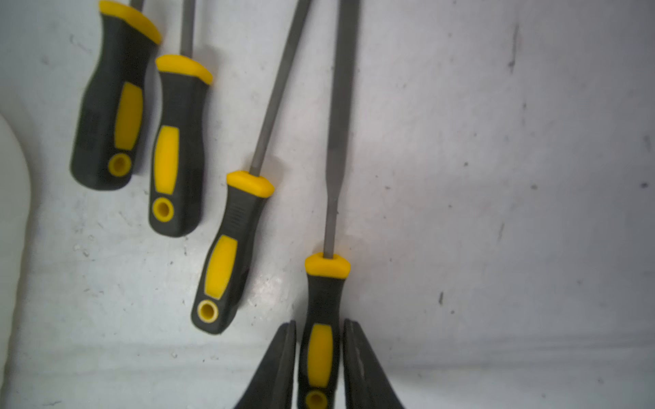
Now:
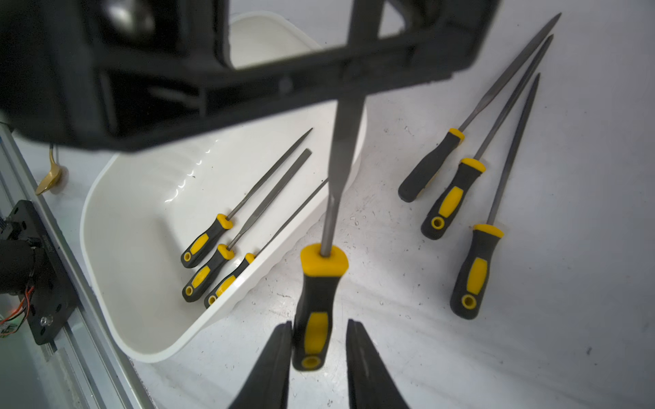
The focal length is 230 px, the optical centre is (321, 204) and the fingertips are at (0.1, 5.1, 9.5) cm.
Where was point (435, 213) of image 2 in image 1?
[154, 193]
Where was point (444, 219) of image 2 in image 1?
[170, 199]
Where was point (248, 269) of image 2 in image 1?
out of view
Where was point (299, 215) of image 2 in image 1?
out of view
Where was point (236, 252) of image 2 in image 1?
out of view
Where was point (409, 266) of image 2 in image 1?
[185, 286]
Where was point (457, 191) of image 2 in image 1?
[169, 134]
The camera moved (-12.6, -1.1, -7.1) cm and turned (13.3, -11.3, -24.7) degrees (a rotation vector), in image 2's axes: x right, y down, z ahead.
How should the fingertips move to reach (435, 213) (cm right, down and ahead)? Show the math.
In image 1: (154, 193)
Lens distortion: small
With the camera's turn undone = (154, 193) rotated by (-13.3, 11.3, 24.7) degrees = (222, 192)
Disparity in x = 222 - 435 = -213 px
Pixels from centre = 222 - 321 = -99 px
Depth = (focal length * move right - pixels from centre * move ahead) / disparity = (230 * (-12.6) - (-99) * (-7.1)) / (-213) = (-2898 - 702.9) / (-213) = -3600.9 / (-213) = 16.9 cm
Right of the camera = (x - centre x) * depth / focal length = (435 - 321) * 16.9 / 230 = 8.4 cm
Down from the camera = (y - centre y) * depth / focal length = (213 - 204) * 16.9 / 230 = 0.7 cm
Offset = (right, down, depth) - fingertips = (8.4, 0.7, 16.9) - (0.1, 5.1, 9.5) = (8.3, -4.4, 7.4) cm
Between the fingers? no
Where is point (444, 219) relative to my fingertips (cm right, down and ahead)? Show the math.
In image 1: (170, 199)
Lens distortion: small
With the camera's turn undone = (170, 199) rotated by (-13.3, 11.3, 24.7) degrees = (231, 202)
Disparity in x = 231 - 444 = -213 px
Pixels from centre = 231 - 321 = -90 px
Depth = (focal length * move right - pixels from centre * move ahead) / disparity = (230 * (-12.6) - (-90) * (-7.1)) / (-213) = (-2898 - 639) / (-213) = -3537 / (-213) = 16.6 cm
Right of the camera = (x - centre x) * depth / focal length = (444 - 321) * 16.6 / 230 = 8.9 cm
Down from the camera = (y - centre y) * depth / focal length = (219 - 204) * 16.6 / 230 = 1.1 cm
Offset = (right, down, depth) - fingertips = (8.9, 1.1, 16.6) - (0.1, 5.1, 9.5) = (8.8, -4.0, 7.1) cm
Between the fingers? no
